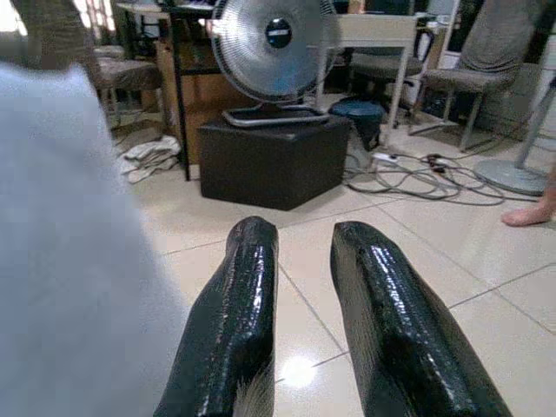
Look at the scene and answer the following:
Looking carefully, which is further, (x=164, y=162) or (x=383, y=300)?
(x=164, y=162)

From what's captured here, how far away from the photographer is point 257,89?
1203 mm

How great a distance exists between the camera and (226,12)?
1.137m

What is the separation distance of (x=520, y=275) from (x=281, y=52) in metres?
1.015

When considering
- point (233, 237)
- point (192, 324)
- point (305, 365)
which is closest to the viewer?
point (192, 324)

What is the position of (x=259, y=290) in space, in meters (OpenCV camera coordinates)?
(-0.003, 0.016, 0.065)

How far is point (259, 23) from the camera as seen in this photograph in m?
1.156

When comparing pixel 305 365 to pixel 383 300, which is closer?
pixel 383 300

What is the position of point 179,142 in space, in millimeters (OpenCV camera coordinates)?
(-434, -276, 1554)

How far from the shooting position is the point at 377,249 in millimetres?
77

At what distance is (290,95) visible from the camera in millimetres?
1254

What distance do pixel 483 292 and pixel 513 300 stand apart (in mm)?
77

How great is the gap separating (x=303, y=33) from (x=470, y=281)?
3.060 feet

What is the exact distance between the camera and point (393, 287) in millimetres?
66

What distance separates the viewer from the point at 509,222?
125.6cm

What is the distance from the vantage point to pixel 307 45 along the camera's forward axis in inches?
46.84

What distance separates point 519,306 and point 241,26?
3.822 ft

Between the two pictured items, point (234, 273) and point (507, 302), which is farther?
point (507, 302)

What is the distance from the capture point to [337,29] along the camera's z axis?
119.9 cm

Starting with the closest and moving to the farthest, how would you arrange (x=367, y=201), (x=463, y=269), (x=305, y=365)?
(x=305, y=365)
(x=463, y=269)
(x=367, y=201)

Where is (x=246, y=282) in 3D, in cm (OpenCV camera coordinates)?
(-0.6, 1.5, 6.6)

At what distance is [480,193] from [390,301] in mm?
1606

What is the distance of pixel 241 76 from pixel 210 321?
47.85 inches
